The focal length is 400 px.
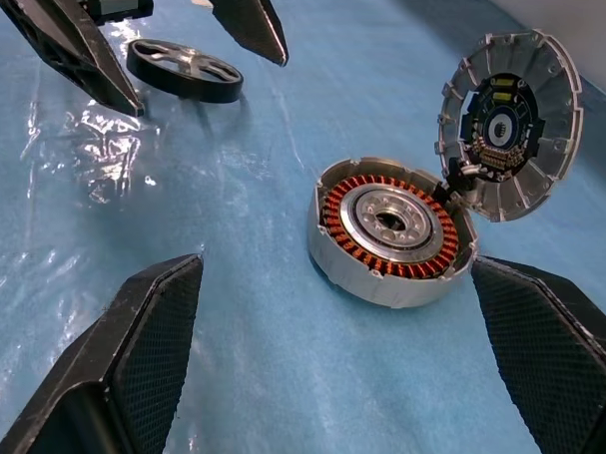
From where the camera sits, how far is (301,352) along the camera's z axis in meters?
0.182

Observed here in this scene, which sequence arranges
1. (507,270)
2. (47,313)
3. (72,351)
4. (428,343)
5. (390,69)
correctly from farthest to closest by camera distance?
(390,69) > (428,343) > (47,313) > (507,270) > (72,351)

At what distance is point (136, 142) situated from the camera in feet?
0.831

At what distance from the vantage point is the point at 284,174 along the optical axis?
10.44 inches

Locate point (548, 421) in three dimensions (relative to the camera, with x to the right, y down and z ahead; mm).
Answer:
(45, 36, 73)

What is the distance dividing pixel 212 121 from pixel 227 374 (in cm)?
18.8

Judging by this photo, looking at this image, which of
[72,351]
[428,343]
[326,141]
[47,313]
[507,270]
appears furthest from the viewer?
[326,141]

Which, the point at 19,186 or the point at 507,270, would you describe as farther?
the point at 19,186

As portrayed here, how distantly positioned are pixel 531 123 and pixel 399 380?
0.132 metres

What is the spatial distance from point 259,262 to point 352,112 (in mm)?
190

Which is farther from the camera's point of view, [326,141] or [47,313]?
[326,141]

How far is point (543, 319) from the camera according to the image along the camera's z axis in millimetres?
75

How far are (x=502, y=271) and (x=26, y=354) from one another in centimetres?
17.4

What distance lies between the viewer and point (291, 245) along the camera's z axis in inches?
8.82

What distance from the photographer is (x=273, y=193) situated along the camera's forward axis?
0.821 ft

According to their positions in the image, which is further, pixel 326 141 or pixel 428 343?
pixel 326 141

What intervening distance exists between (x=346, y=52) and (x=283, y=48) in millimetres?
286

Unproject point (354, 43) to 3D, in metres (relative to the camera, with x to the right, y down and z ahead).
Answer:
(0.059, -0.209, 0.450)

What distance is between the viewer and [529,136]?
0.180 meters

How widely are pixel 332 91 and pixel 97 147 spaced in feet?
0.687

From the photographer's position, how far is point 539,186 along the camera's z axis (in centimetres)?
17.5

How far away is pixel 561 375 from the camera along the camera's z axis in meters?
0.070

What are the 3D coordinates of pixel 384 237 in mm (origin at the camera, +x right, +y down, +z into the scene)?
(43, 6, 208)
